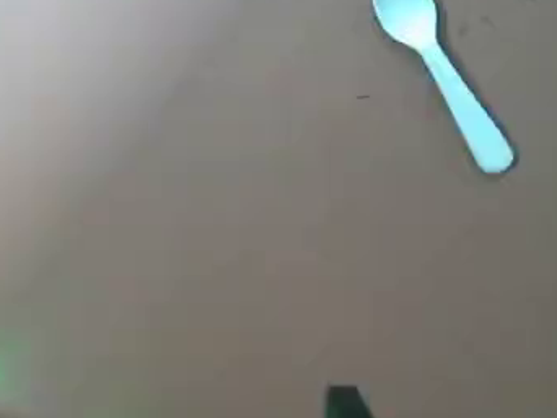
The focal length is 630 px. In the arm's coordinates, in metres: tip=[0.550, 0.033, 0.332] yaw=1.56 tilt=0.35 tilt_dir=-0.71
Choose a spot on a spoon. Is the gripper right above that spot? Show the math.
Spoon: pixel (406, 8)
Spot straight below the gripper: (283, 83)
Gap right in the picture ≈ 0.077 m
Gap up in the picture ≈ 0.054 m
Picture right, in the arm's axes = (cos(yaw), sin(yaw)) = (cos(1.56), sin(1.56)) = (0.011, 1.000)
Picture up, in the arm's axes = (-sin(yaw), cos(yaw)) = (-1.000, 0.011)
Move = gap right × picture right + gap up × picture up = 0.077 × (0.011, 1.000) + 0.054 × (-1.000, 0.011) = (-0.053, 0.078) m
New position = tip + move = (0.550, 0.033) + (-0.053, 0.078) = (0.497, 0.111) m
Distance to move = √((-0.053)² + 0.078²) = 0.094 m
Lined up (within 0.02 m)? 0.094 ≥ 0.02, so no
